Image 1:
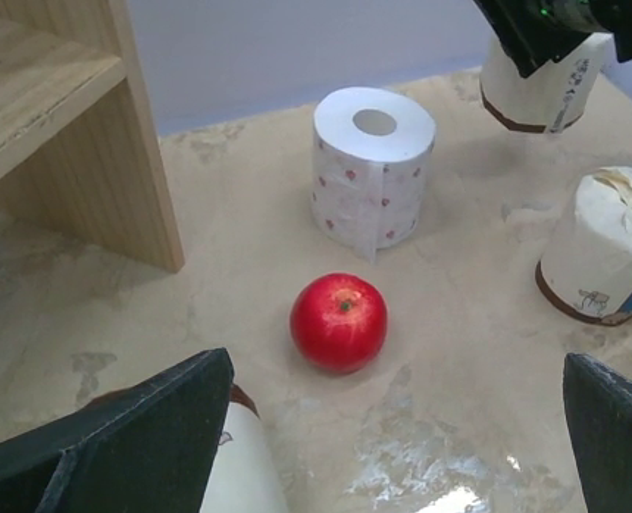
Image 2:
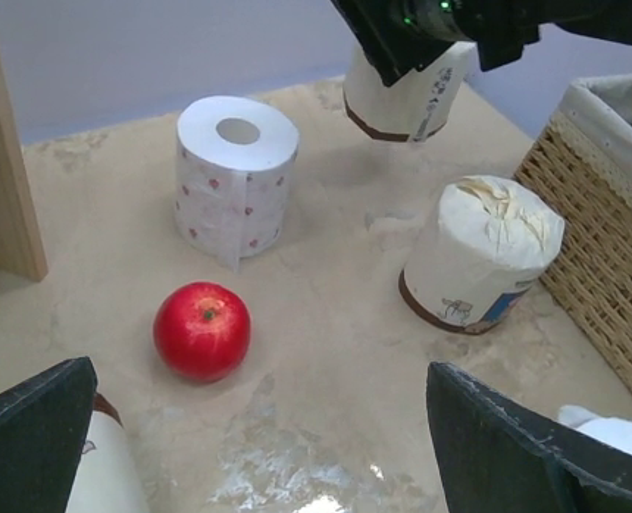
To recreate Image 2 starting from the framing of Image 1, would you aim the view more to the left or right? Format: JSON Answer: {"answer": "right"}
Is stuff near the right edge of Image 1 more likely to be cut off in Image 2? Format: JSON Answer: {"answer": "no"}
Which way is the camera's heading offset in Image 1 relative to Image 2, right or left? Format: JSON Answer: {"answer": "left"}
